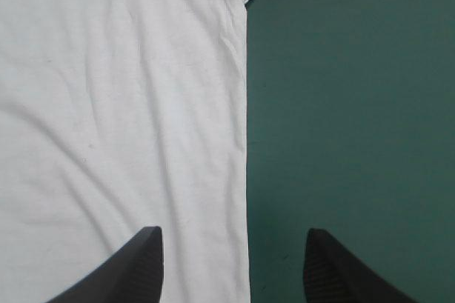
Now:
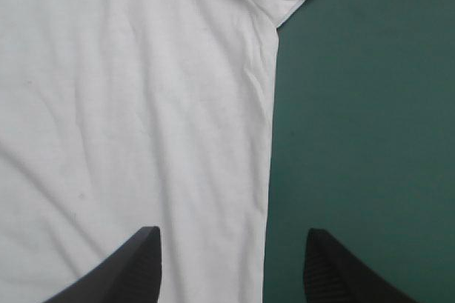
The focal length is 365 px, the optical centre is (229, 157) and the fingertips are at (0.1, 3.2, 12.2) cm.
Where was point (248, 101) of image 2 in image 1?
[225, 62]
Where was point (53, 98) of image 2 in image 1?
[68, 71]
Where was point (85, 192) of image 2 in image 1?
[94, 143]
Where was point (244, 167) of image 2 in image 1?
[225, 115]
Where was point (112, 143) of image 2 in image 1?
[115, 103]
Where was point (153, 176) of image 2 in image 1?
[150, 128]
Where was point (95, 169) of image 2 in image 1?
[101, 124]
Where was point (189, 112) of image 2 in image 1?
[178, 75]
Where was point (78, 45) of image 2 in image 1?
[88, 30]
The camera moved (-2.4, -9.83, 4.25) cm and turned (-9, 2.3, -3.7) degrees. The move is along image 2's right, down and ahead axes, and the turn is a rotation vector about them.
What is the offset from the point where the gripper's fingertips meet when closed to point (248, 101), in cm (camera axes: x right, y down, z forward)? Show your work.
Match in image 1: (225, 62)
Lens distortion: small
Without the rotation = (225, 62) rotated by (9, -2.3, 3.7) degrees = (218, -3)
Parallax in y = -3 − 101 = -104 px
Pixels from centre = -3 − 157 = -160 px
Depth = (focal length × move down − pixels from centre × move ahead) ÷ parallax = (365 × (-9.83) − (-160) × 4.25) ÷ (-104) = (-3587.95 − (-680)) ÷ (-104) = -2907.95 ÷ (-104) = 28.0 cm
Right of the camera = (x − centre x) × depth ÷ focal length = (248 − 229) × 28.0 ÷ 365 = 1.5 cm
Down from the camera = (y − centre y) × depth ÷ focal length = (101 − 157) × 28.0 ÷ 365 = -4.3 cm
From the fingertips = (right, down, depth) − fingertips = (1.5, -4.3, 28.0) − (0.1, 3.2, 12.2) = (1.4, -7.5, 15.8) cm
Between the fingers? no
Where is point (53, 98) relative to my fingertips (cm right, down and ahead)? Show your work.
Match in image 1: (68, 71)
Lens distortion: small
Without the rotation = (68, 71) rotated by (9, -2.3, 3.7) degrees = (49, -6)
Parallax in y = -6 − 98 = -104 px
Pixels from centre = -6 − 157 = -163 px
Depth = (focal length × move down − pixels from centre × move ahead) ÷ parallax = (365 × (-9.83) − (-163) × 4.25) ÷ (-104) = (-3587.95 − (-692.75)) ÷ (-104) = -2895.2 ÷ (-104) = 27.8 cm
Right of the camera ≈ -13.3 cm
Down from the camera ≈ -4.5 cm
From the fingertips = (right, down, depth) − fingertips = (-13.3, -4.5, 27.8) − (0.1, 3.2, 12.2) = (-13.4, -7.7, 15.6) cm
Between the fingers? no
